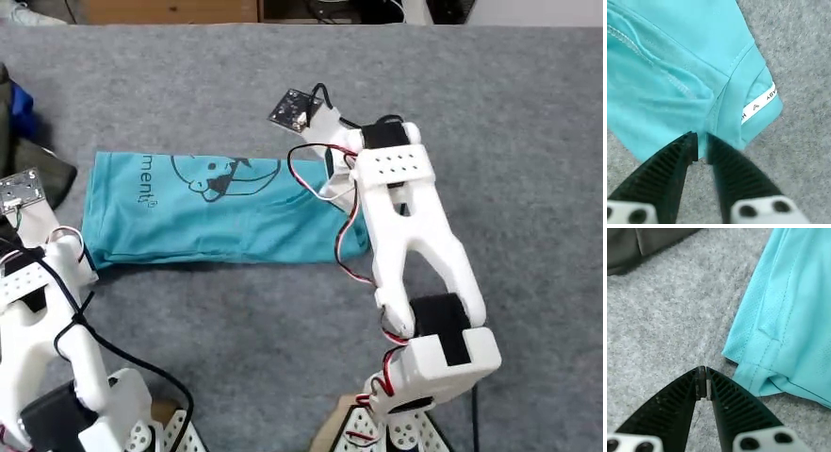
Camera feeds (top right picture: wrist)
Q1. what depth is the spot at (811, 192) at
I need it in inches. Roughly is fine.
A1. roughly 9 inches

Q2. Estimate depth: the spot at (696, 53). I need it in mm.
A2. roughly 156 millimeters

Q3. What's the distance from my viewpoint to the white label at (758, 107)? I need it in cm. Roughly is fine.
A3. roughly 17 centimeters

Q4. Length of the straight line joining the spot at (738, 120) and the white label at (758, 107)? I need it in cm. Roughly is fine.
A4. roughly 2 centimeters

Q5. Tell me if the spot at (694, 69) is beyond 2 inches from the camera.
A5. yes

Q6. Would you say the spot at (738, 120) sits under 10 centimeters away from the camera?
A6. no

